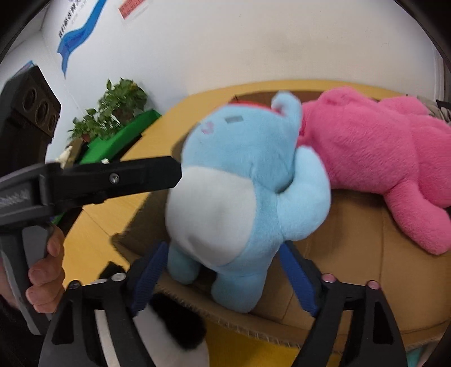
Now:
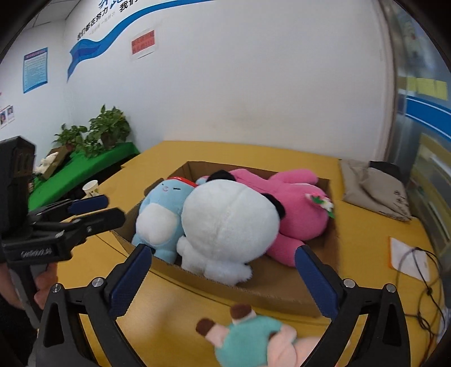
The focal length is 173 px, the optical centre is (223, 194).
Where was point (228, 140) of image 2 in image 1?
[270, 77]
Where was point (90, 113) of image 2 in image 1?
[98, 97]
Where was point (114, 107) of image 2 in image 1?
[121, 79]
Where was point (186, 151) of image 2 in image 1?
[221, 97]
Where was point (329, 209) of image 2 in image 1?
out of view
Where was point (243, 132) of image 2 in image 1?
[287, 64]
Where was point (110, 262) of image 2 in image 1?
hidden
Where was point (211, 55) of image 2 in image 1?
out of view
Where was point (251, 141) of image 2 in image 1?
[300, 74]
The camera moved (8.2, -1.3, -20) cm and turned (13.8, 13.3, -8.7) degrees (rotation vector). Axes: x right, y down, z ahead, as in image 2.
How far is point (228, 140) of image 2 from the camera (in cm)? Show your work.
Same point in image 1: (270, 77)
Lens distortion: too large to triangulate
Estimated depth ≈ 94.1 cm
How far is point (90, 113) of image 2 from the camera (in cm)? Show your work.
Same point in image 1: (98, 97)
Lens distortion: too large to triangulate
Estimated depth ≈ 123.4 cm
